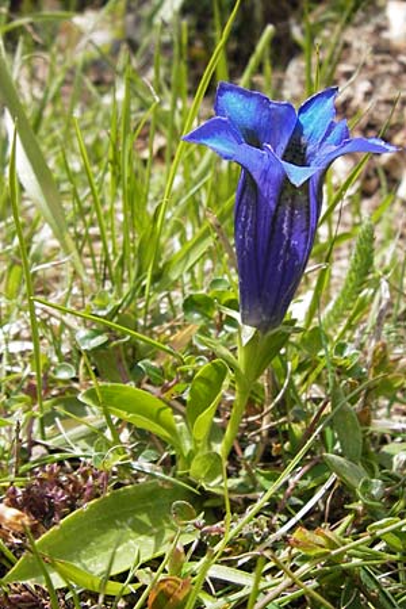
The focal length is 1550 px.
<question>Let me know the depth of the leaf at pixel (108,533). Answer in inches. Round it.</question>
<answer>13</answer>
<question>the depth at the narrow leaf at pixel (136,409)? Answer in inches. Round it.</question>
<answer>14</answer>
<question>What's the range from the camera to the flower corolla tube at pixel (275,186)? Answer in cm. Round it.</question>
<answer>32</answer>
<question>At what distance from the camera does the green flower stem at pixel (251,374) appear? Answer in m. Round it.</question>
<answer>0.34</answer>
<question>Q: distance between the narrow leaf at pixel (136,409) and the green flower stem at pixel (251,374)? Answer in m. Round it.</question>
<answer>0.03</answer>
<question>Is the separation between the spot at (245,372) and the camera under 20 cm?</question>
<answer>no</answer>
